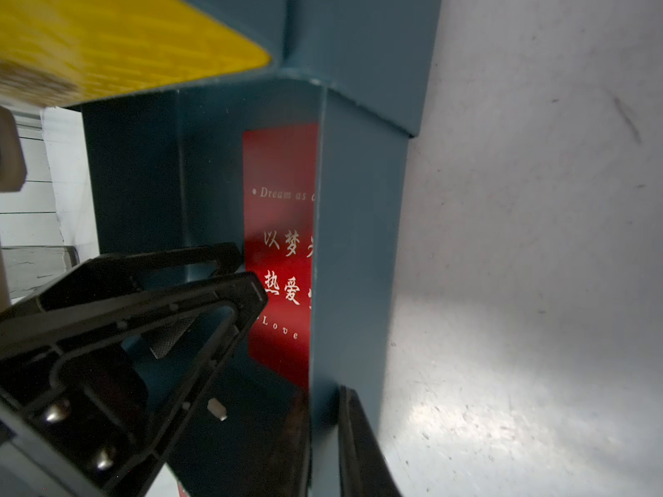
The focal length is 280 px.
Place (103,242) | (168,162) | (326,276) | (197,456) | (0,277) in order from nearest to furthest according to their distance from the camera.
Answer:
(326,276) → (0,277) → (197,456) → (103,242) → (168,162)

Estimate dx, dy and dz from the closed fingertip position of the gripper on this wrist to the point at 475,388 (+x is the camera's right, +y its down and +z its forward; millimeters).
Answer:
(60, 2, 19)

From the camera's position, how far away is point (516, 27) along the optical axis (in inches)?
3.69

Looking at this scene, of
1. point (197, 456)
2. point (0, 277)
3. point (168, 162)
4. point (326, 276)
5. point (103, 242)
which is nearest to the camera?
point (326, 276)

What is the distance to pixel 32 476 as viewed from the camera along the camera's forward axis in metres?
0.082

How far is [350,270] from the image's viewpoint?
0.297ft

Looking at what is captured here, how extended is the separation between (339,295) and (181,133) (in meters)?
0.186

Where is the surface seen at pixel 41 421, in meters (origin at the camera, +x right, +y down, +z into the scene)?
(-0.084, 0.047, 0.077)

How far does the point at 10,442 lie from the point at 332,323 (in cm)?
10.2

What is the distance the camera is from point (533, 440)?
10.4 cm

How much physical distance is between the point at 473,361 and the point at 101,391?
0.441 ft

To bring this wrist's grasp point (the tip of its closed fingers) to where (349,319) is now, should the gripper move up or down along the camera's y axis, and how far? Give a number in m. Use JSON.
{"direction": "up", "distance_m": 0.028}

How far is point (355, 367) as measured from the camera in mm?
102

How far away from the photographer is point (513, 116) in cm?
9.7

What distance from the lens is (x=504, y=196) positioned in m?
0.101

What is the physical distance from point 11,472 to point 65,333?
0.145 ft

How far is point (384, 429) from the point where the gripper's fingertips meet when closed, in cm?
6.3

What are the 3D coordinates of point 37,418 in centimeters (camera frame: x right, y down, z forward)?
(-8.4, 4.5, 7.7)

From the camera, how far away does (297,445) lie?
69mm

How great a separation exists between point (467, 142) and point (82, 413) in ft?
0.517

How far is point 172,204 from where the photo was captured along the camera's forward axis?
0.689 ft

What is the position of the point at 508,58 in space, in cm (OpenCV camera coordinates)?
(6.0, -6.0, 9.6)

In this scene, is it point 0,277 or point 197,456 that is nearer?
point 0,277

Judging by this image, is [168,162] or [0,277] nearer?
[0,277]

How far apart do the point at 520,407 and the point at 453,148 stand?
0.094m

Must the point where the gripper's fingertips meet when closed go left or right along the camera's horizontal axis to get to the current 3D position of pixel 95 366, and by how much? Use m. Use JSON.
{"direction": "left", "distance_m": 0.075}

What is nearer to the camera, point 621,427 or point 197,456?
point 621,427
